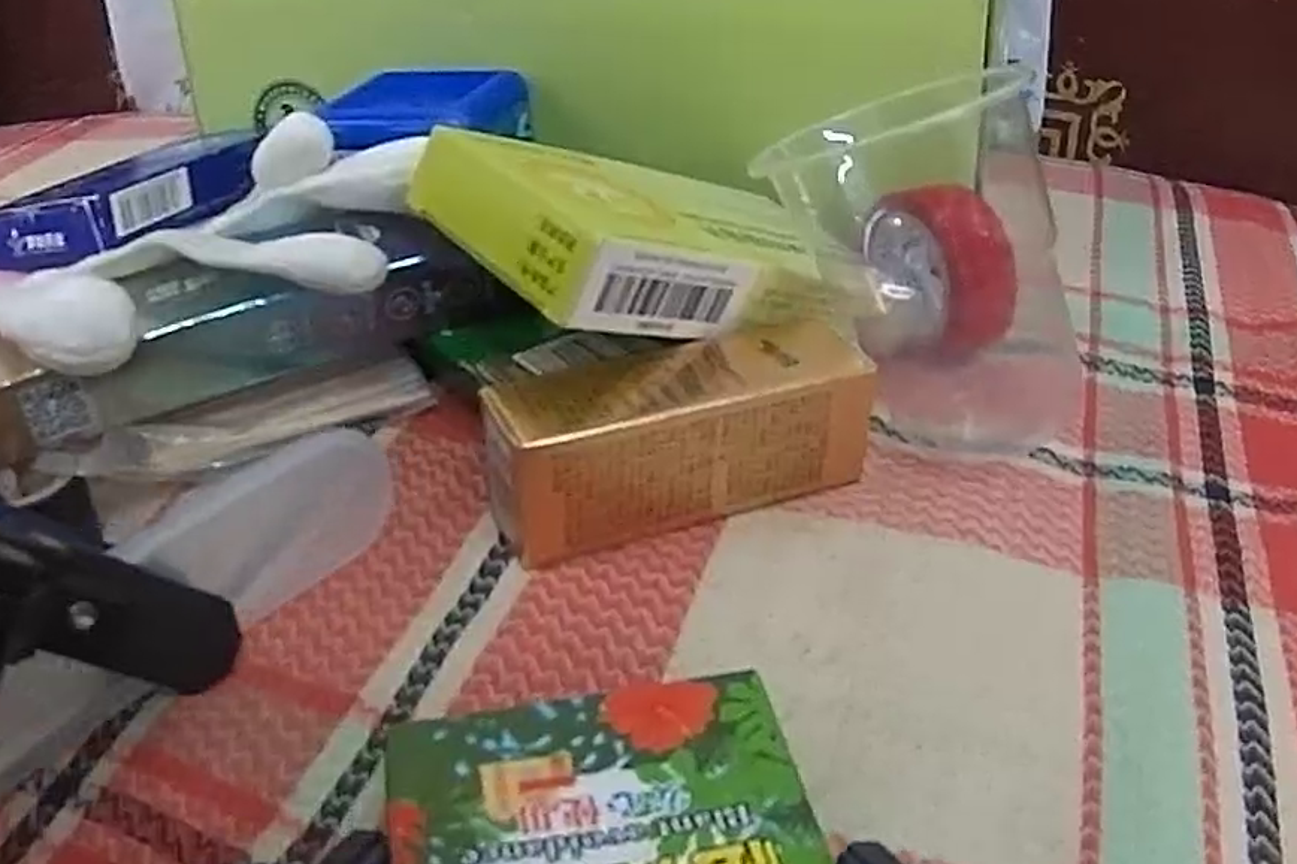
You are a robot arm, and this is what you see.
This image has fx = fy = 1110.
<question>Is the width of the brown box at 611,453 under 9 cm? Return a boolean.</question>
<answer>true</answer>
<question>To get to the brown box at 611,453, must the blue medicine box at 197,177 move right or left in the picture?</question>
<answer>right</answer>
<question>To reach the blue medicine box at 197,177 in this image, which way should the brown box at 611,453 go vertically?</question>
<answer>up</answer>
